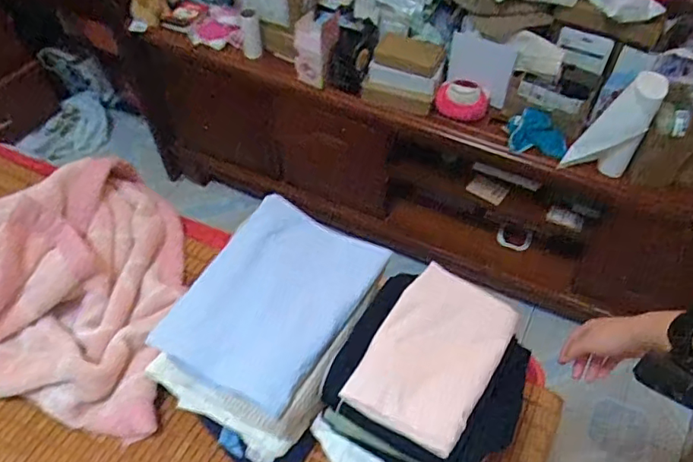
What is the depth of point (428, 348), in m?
0.719
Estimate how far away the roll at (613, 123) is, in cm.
106.6
